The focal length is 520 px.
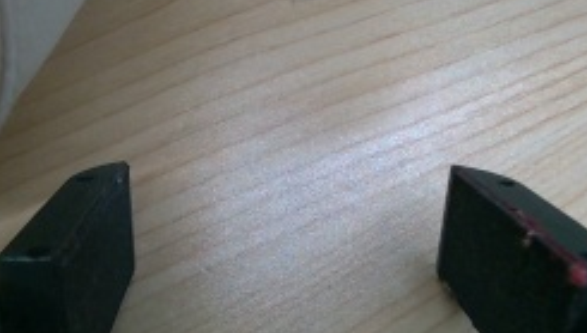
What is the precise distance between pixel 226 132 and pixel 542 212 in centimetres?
6.9

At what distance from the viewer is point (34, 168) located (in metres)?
0.112

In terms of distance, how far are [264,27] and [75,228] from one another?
8.8 centimetres

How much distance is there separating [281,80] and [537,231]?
75 mm

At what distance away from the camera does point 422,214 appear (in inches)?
4.58

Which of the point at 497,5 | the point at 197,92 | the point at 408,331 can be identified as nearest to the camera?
the point at 408,331

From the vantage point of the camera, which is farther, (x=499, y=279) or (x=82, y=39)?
(x=82, y=39)

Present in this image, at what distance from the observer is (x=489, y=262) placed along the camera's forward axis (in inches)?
3.23

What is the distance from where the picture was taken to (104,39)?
5.24 inches

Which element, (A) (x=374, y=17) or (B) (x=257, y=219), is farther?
(A) (x=374, y=17)

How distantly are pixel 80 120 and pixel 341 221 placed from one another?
0.215 ft

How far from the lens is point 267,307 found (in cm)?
10.3

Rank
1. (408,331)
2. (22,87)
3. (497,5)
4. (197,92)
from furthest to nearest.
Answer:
(497,5), (197,92), (408,331), (22,87)

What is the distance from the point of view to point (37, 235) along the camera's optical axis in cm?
6.6

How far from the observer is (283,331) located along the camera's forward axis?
0.329ft

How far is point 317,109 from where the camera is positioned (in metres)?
0.128

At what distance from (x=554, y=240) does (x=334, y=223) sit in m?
0.049

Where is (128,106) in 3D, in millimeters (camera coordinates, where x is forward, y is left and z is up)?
(123, 40, 15)

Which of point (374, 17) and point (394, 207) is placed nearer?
point (394, 207)

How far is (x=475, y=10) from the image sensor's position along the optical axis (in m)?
0.150

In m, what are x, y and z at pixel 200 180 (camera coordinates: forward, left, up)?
(0.115, 0.021, -0.003)

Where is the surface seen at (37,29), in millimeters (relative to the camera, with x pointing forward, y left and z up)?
(63, 32, 17)

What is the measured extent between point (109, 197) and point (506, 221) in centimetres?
5.9
